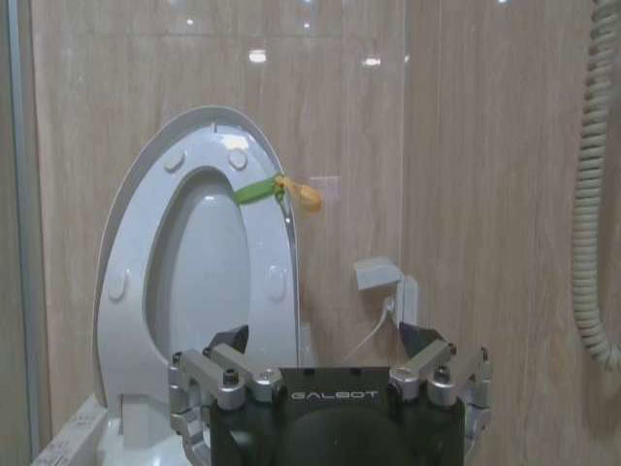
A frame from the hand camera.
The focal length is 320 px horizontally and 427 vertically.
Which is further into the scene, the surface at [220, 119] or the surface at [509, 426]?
the surface at [220, 119]
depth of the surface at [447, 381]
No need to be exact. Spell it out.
one hundred forty-two millimetres
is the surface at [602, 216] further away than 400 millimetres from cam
no
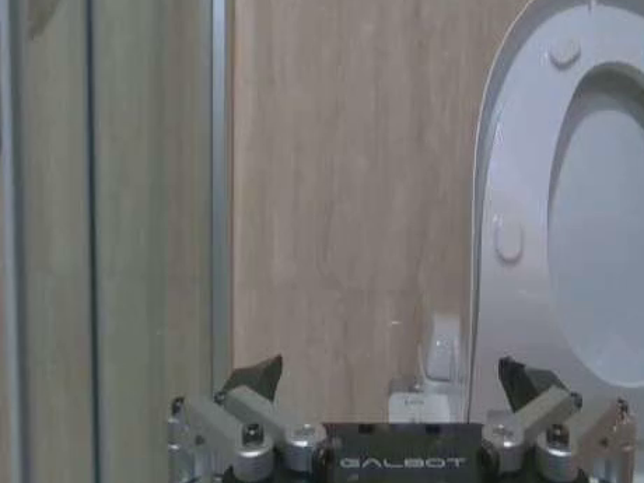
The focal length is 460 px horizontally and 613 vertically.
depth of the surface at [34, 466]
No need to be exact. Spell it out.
five hundred three millimetres
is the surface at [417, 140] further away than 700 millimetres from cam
yes
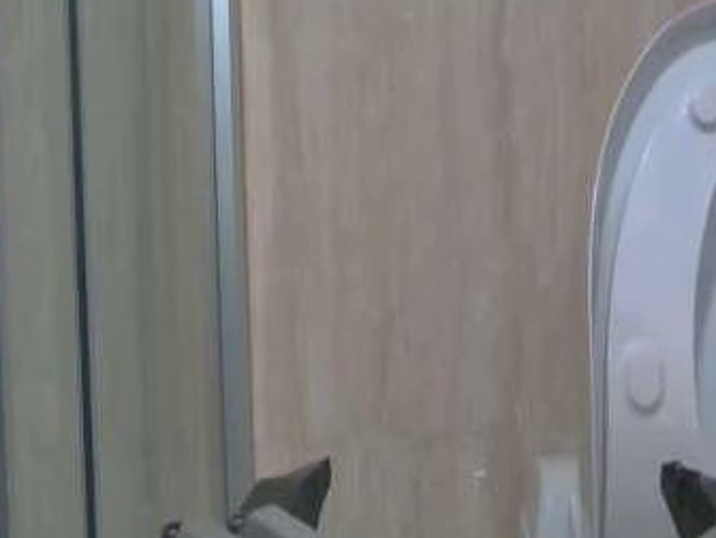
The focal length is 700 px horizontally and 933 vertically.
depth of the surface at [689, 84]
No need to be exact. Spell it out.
six hundred fifty-five millimetres
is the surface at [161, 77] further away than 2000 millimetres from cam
no
